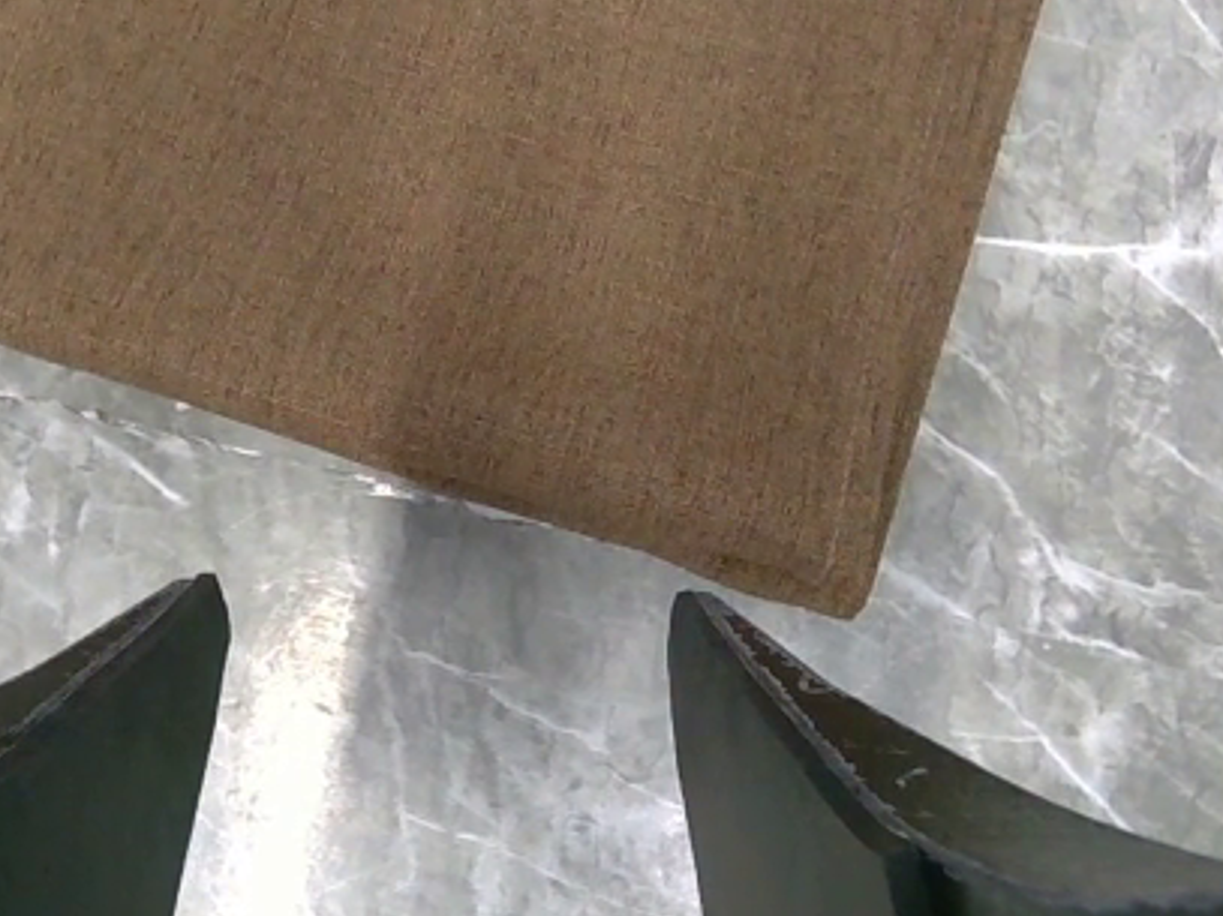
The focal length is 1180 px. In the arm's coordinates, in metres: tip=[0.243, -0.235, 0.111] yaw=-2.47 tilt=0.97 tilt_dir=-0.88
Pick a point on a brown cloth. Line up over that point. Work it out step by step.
Brown cloth: pixel (497, 124)
Spot straight below the gripper: (479, 604)
Offset right in the image ≈ 0.003 m
Offset up in the image ≈ 0.101 m
Image right, in the arm's axes = (cos(yaw), sin(yaw)) = (cos(-2.47), sin(-2.47)) = (-0.783, -0.622)
Image up, in the arm's axes = (-sin(yaw), cos(yaw)) = (0.622, -0.783)
Move = offset right × image right + offset up × image up = 0.003 × (-0.783, -0.622) + 0.101 × (0.622, -0.783) = (0.060, -0.081) m
Goal = tip + move = (0.243, -0.235) + (0.060, -0.081) = (0.303, -0.316) m
Length of the move = √(0.060² + (-0.081)²) = 0.101 m
Lined up before moving (within 0.02 m)? 0.101 ≥ 0.02, so no
